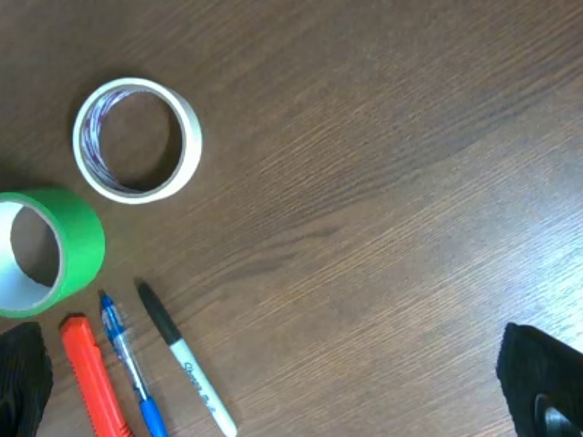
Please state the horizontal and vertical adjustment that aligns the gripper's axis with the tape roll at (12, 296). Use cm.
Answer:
Left 20.1 centimeters and down 15.9 centimeters
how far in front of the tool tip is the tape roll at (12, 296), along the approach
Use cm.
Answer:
About 20.9 centimeters
